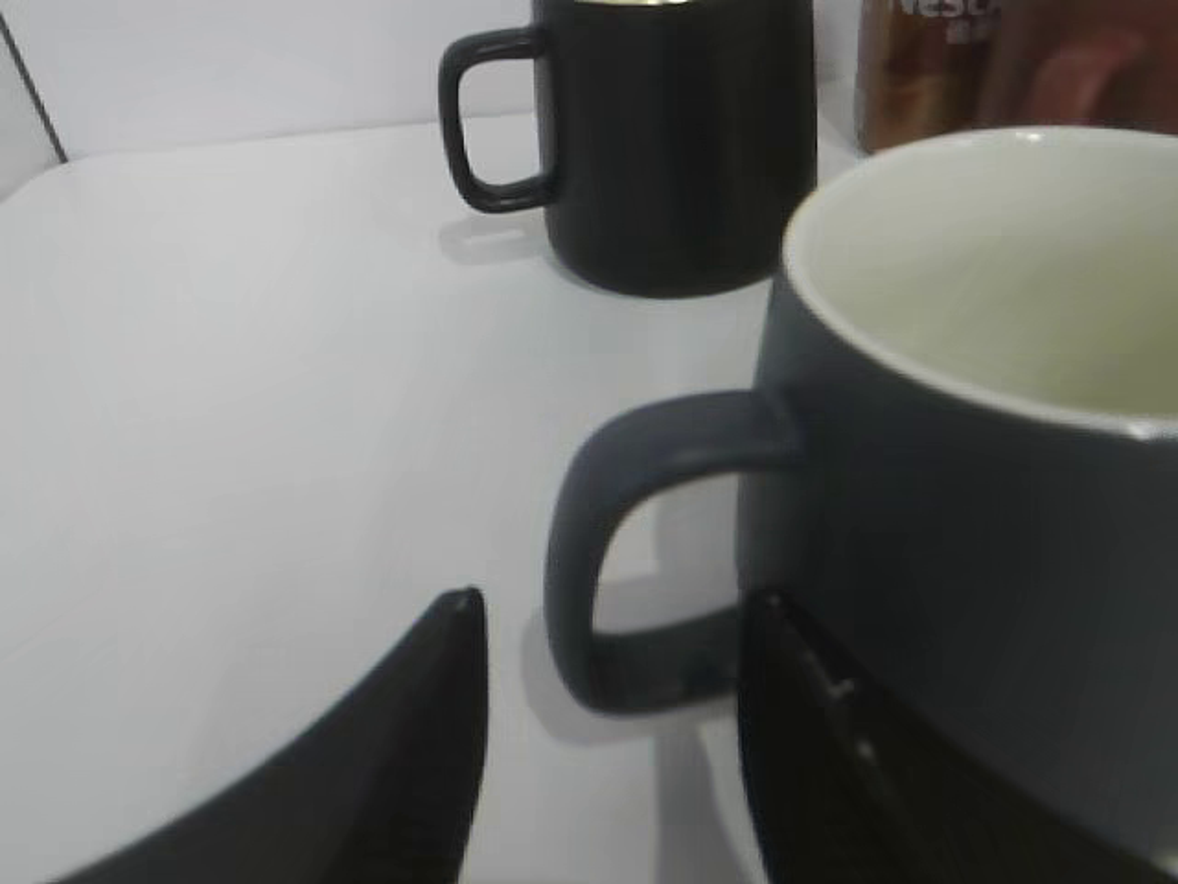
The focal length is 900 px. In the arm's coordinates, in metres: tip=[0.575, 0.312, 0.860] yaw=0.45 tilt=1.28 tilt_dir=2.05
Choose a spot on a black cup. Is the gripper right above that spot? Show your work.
Black cup: pixel (672, 102)
Going straight down, the gripper lands at: (626, 835)
Offset right in the picture: about 0.020 m
Offset up in the picture: about 0.172 m
Picture right, in the arm's axes = (cos(yaw), sin(yaw)) = (cos(0.45), sin(0.45)) = (0.900, 0.435)
Picture up, in the arm's axes = (-sin(yaw), cos(yaw)) = (-0.435, 0.900)
Move = offset right * picture right + offset up * picture up = 0.020 * (0.900, 0.435) + 0.172 * (-0.435, 0.900) = (-0.057, 0.163) m
Goal = tip + move = (0.575, 0.312) + (-0.057, 0.163) = (0.518, 0.475) m
Distance to move = sqrt((-0.057)^2 + 0.163^2) = 0.173 m
Lined up (within 0.02 m)? 0.173 >= 0.02, so no
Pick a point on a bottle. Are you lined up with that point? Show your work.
Bottle: pixel (923, 46)
Going straight down, the gripper lands at: (626, 835)
Offset right in the picture: about 0.110 m
Offset up in the picture: about 0.253 m
Picture right, in the arm's axes = (cos(yaw), sin(yaw)) = (cos(0.45), sin(0.45)) = (0.900, 0.435)
Picture up, in the arm's axes = (-sin(yaw), cos(yaw)) = (-0.435, 0.900)
Move = offset right * picture right + offset up * picture up = 0.110 * (0.900, 0.435) + 0.253 * (-0.435, 0.900) = (-0.011, 0.276) m
Goal = tip + move = (0.575, 0.312) + (-0.011, 0.276) = (0.564, 0.588) m
Distance to move = sqrt((-0.011)^2 + 0.276^2) = 0.276 m
Lined up (within 0.02 m)? 0.276 >= 0.02, so no
